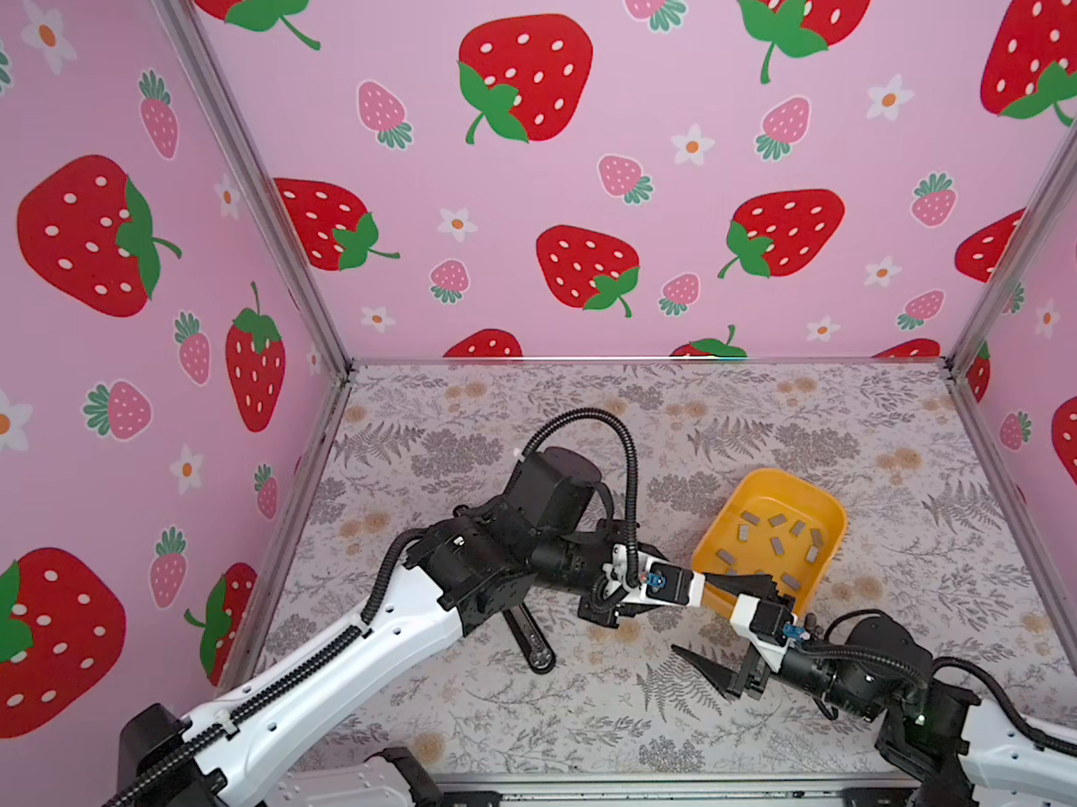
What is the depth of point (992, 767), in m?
0.554
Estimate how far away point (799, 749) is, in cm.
81.0
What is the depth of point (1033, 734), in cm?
54.4
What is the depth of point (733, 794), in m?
0.786
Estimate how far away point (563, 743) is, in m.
0.818
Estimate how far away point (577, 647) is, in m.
0.895
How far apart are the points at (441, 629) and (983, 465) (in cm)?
98.6
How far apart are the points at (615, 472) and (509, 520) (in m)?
0.531
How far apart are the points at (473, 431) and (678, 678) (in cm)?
54.1
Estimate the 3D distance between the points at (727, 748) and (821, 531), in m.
0.354
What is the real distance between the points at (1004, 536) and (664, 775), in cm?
63.4
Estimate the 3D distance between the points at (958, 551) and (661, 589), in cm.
65.2
